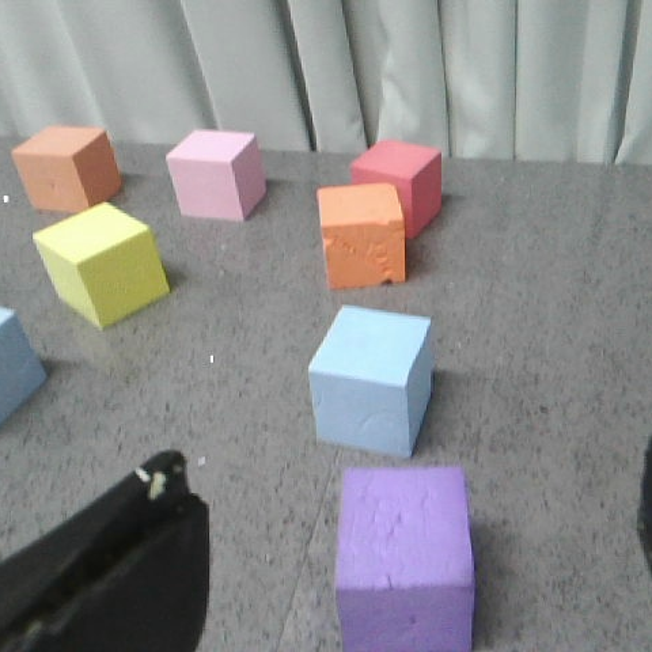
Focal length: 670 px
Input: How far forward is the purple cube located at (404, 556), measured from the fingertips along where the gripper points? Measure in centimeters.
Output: 13.3 cm
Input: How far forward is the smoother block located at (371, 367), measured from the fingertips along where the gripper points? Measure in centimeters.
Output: 24.5 cm
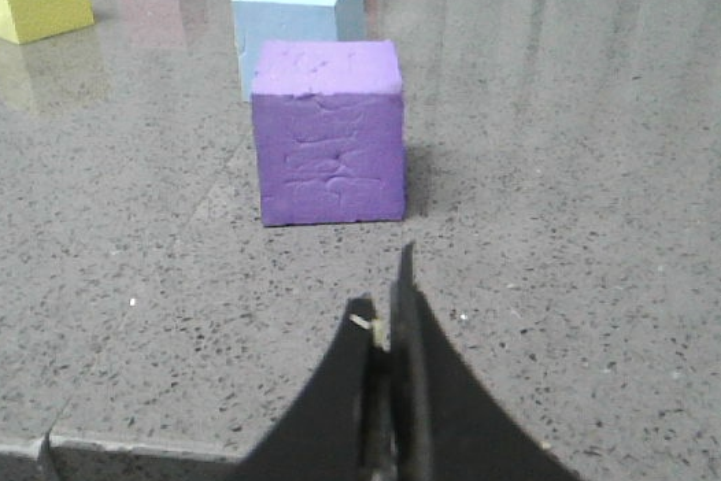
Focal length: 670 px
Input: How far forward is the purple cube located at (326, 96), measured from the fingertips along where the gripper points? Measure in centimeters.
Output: 14.8 cm
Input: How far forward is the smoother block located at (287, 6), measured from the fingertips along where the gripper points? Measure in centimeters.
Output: 26.9 cm
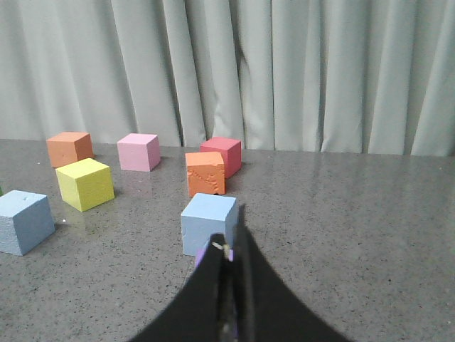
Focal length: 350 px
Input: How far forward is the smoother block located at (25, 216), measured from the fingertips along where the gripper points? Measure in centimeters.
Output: 30.8 cm
